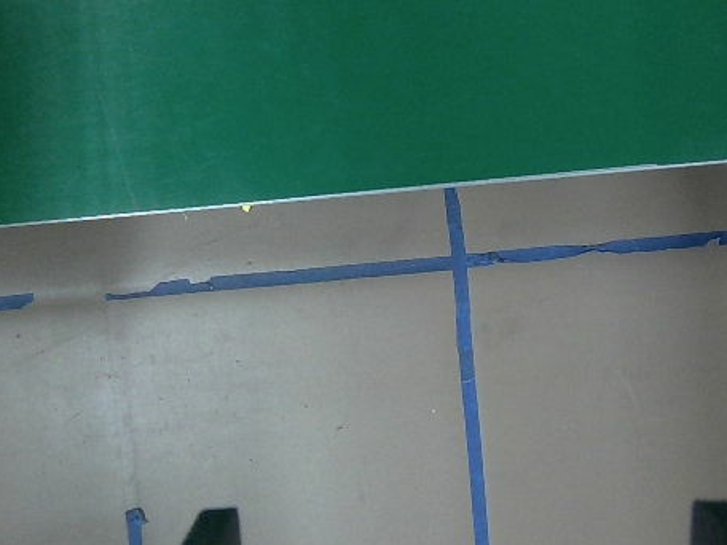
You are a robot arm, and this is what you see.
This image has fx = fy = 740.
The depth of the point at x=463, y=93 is 17.2 in.
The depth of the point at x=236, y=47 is 17.6 in.
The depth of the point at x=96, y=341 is 21.3 in.
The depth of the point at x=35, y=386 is 21.5 in.
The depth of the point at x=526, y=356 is 20.5 in.
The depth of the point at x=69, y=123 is 17.9 in.
